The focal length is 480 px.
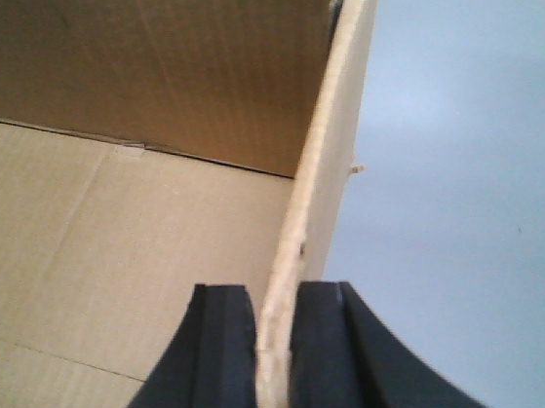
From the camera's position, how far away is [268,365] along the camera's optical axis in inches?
3.40

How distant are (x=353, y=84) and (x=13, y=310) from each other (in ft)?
0.843

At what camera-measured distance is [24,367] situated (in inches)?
11.28

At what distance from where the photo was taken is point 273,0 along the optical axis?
178mm

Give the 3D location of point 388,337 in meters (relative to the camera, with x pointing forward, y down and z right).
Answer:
(0.086, 0.023, 0.020)

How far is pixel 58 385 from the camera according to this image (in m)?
0.281

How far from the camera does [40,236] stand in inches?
12.67

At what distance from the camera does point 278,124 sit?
276 mm

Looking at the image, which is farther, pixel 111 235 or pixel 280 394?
pixel 111 235

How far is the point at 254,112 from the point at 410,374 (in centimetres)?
21.2

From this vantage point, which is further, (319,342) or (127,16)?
(127,16)

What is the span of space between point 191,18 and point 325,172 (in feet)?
0.397

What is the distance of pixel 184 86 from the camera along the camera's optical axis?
259mm

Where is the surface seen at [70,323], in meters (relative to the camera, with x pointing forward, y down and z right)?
(0.295, 0.073, -0.122)

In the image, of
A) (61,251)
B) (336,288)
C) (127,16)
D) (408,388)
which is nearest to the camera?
(408,388)

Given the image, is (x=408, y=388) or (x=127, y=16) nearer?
(x=408, y=388)

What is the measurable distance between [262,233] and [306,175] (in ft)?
0.718

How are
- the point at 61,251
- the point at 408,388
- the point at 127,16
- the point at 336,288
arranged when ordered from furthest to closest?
the point at 61,251
the point at 127,16
the point at 336,288
the point at 408,388

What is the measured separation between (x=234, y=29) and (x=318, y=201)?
116mm

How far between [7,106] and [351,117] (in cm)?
25.1

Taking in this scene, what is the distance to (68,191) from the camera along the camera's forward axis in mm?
338

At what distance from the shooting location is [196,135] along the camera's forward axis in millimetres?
294

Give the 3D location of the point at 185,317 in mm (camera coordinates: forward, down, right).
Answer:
(98, 23, -17)
